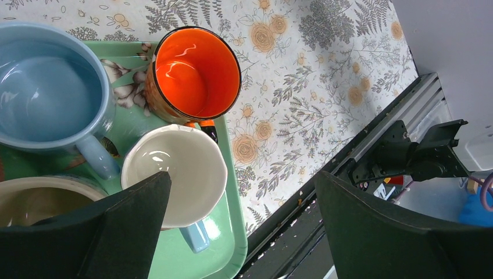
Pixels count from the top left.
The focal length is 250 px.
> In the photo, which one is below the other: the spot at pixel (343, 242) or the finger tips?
The spot at pixel (343, 242) appears below the finger tips in the photo.
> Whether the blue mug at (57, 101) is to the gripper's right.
no
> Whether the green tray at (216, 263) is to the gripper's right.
no
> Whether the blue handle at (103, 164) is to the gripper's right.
no
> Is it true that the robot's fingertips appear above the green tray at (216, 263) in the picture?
Yes.
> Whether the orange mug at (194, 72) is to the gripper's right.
no
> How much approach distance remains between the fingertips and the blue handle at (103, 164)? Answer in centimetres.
About 3.5 cm along the axis.
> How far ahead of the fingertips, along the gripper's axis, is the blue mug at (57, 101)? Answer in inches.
4.3 in from the fingertips.
